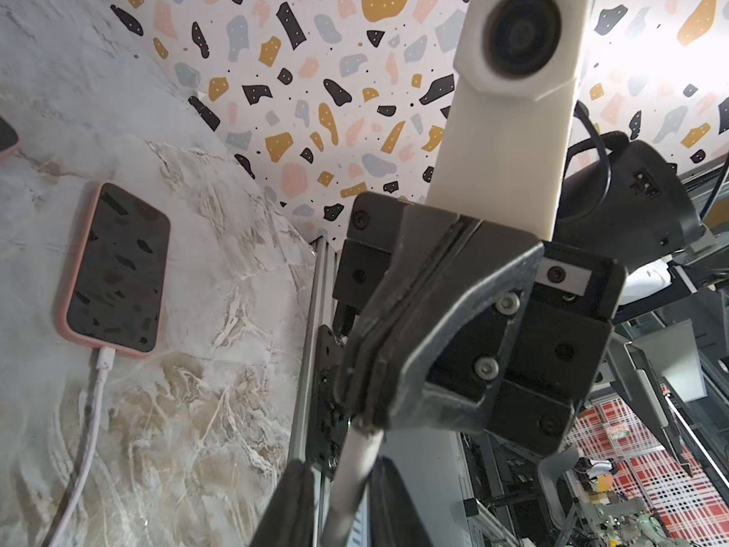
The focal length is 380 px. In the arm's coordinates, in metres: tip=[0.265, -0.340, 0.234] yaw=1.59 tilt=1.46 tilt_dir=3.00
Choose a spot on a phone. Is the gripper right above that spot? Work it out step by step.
Phone: pixel (112, 298)
Spot straight below the gripper: below the image
Offset right in the image ≈ -0.022 m
Offset up in the image ≈ 0.179 m
Image right, in the arm's axes = (cos(yaw), sin(yaw)) = (cos(1.59), sin(1.59)) = (-0.019, 1.000)
Image up, in the arm's axes = (-sin(yaw), cos(yaw)) = (-1.000, -0.019)
Move = offset right × image right + offset up × image up = -0.022 × (-0.019, 1.000) + 0.179 × (-1.000, -0.019) = (-0.179, -0.025) m
New position = tip + move = (0.265, -0.340) + (-0.179, -0.025) = (0.086, -0.365) m
Distance to move = √((-0.179)² + (-0.025)²) = 0.181 m
Lined up (within 0.02 m)? 0.181 ≥ 0.02, so no
